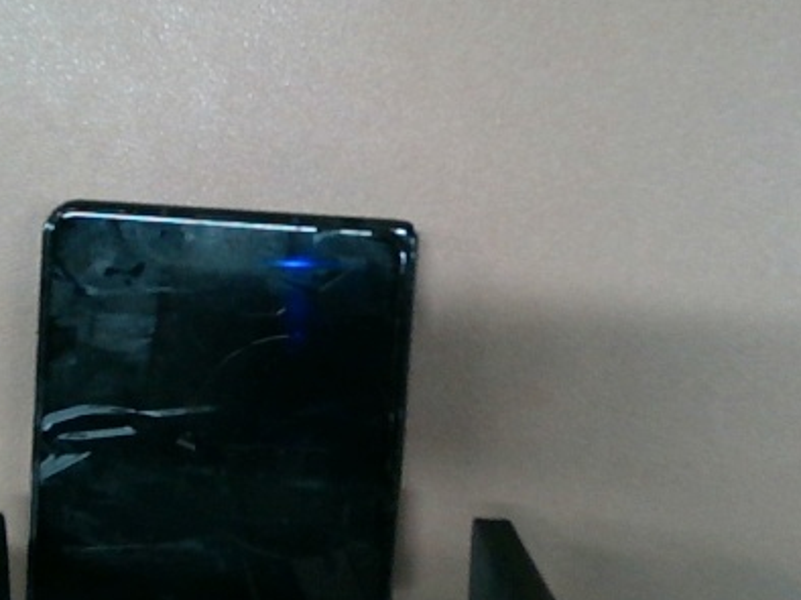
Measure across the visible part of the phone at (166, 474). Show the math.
Physical span ~ 7.0 cm
Edges: (33, 467), (396, 487)
Span in pixels = sqrt((396 - 33)**2 + (487 - 467)**2) = 364 px
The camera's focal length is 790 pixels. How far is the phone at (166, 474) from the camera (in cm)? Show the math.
Distance from the camera = focal length * physical span / span in pixels = 790 * 7.0 / 364 = 15.2 cm
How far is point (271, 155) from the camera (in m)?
0.16
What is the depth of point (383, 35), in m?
0.16
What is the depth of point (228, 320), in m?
0.15
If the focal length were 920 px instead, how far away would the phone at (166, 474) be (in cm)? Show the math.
Distance from the camera = focal length * physical span / span in pixels = 920 * 7.0 / 364 = 17.7 cm
